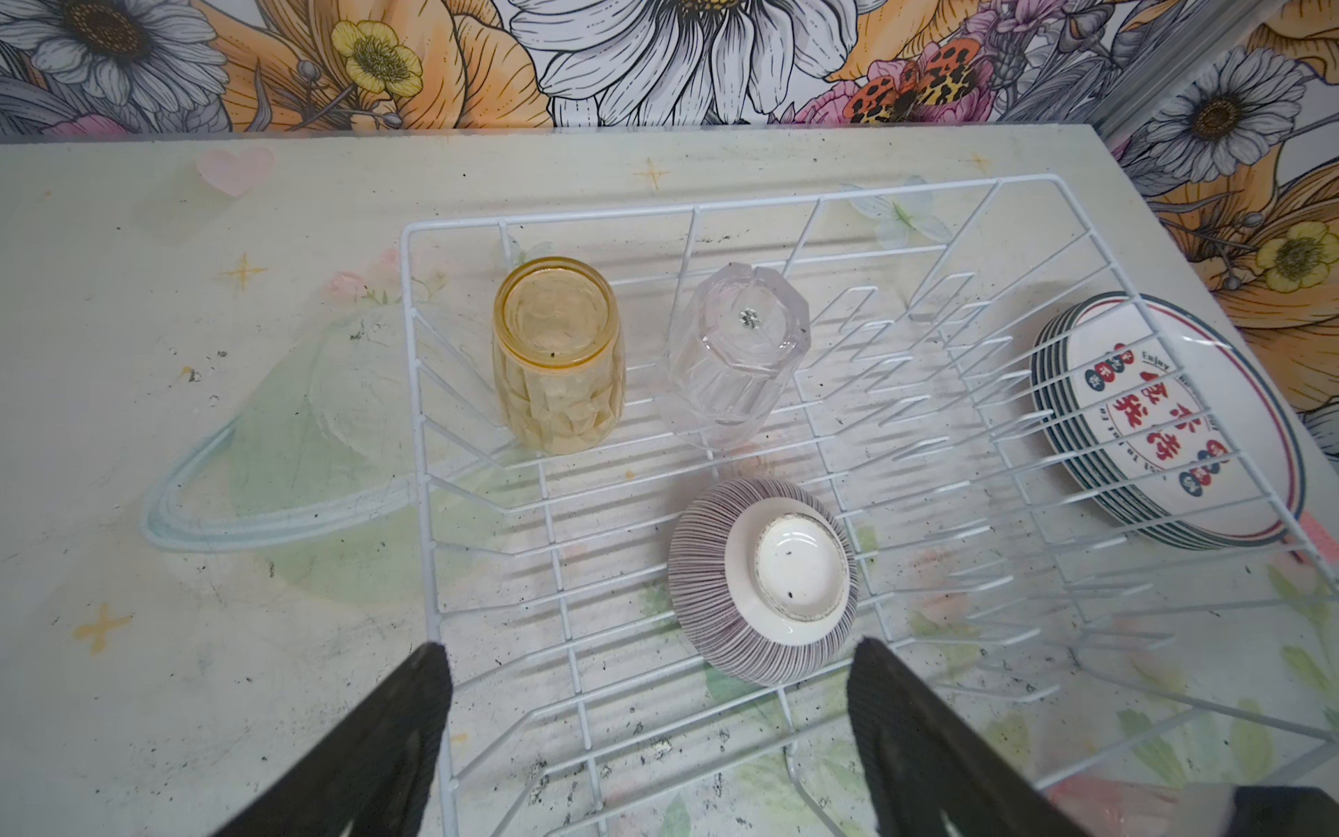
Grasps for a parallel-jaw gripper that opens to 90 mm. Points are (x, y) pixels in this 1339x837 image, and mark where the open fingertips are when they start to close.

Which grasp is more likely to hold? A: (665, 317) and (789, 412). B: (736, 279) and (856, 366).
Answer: A

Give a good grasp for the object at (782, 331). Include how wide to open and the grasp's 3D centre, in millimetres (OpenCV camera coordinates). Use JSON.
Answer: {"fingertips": [[670, 308], [799, 397]], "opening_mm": 90, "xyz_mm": [48, -28, 276]}

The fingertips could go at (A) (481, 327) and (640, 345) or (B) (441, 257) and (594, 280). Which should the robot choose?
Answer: A

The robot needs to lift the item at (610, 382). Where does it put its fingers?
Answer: [[483, 343], [632, 381]]

